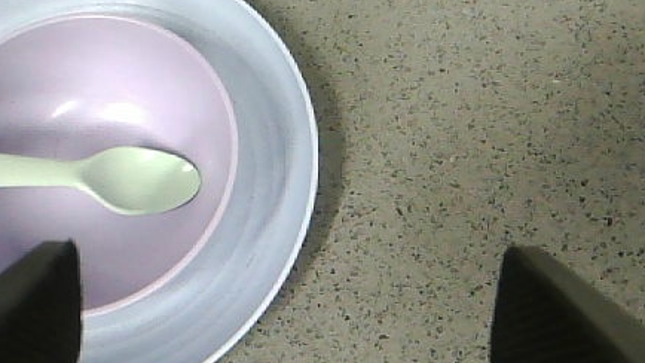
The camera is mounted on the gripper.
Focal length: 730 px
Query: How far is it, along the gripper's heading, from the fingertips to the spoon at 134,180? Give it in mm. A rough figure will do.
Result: 198 mm.
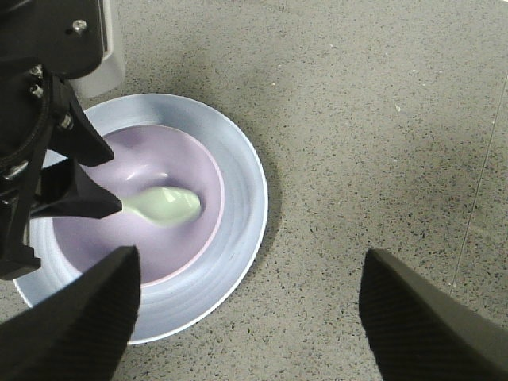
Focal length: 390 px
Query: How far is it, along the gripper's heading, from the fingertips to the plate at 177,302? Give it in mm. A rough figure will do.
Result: 154 mm.
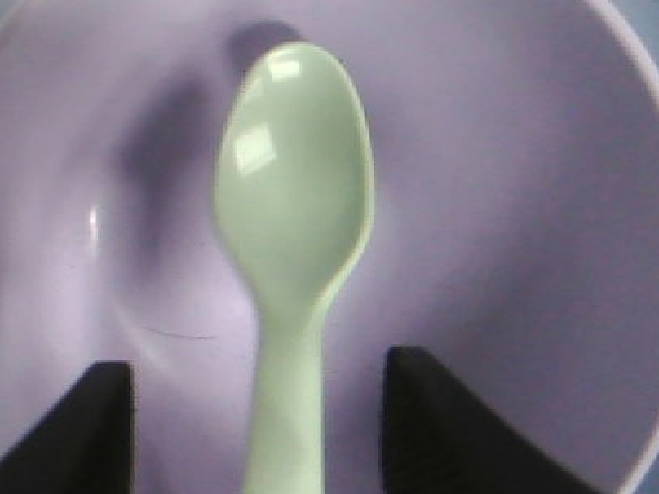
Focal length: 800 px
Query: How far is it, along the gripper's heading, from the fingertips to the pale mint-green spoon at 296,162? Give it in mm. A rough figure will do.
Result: 56 mm.
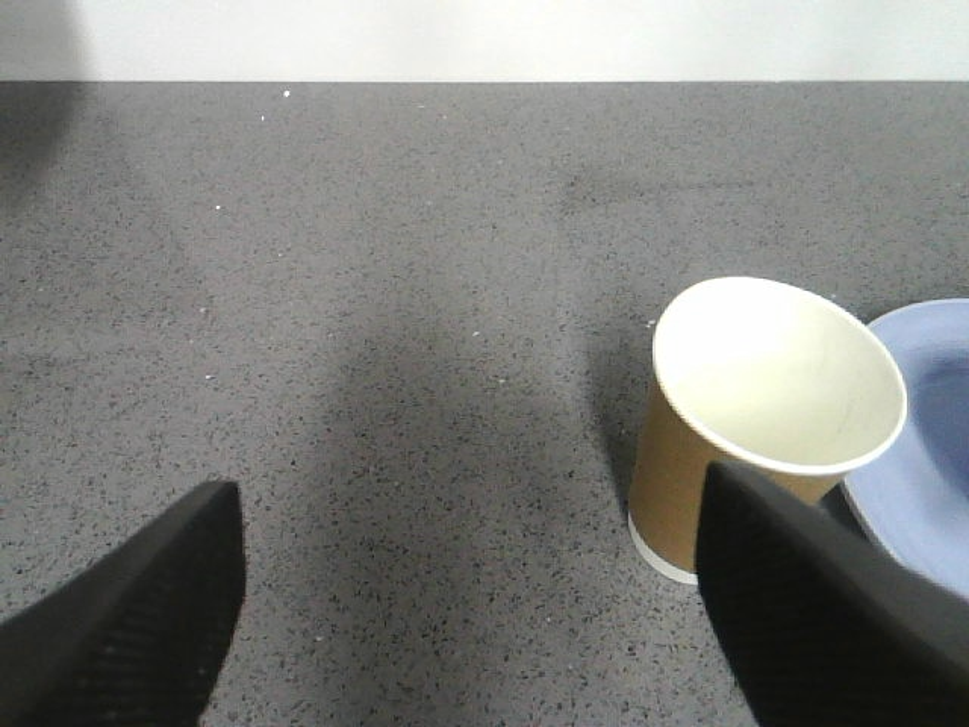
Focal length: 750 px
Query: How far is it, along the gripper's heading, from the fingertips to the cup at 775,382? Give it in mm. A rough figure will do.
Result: 184 mm.
